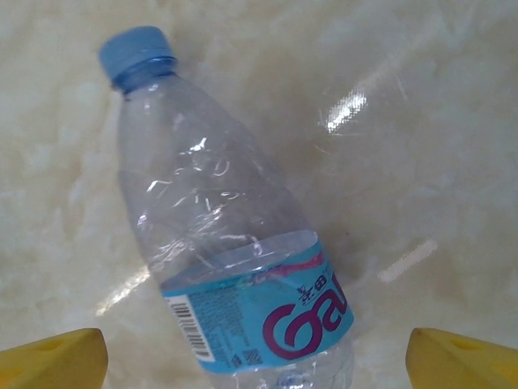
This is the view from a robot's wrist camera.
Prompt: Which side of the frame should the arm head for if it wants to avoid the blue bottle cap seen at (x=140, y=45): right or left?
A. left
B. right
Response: B.

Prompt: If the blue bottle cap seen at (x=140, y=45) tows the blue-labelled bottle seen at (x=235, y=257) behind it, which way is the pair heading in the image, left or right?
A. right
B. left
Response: B.

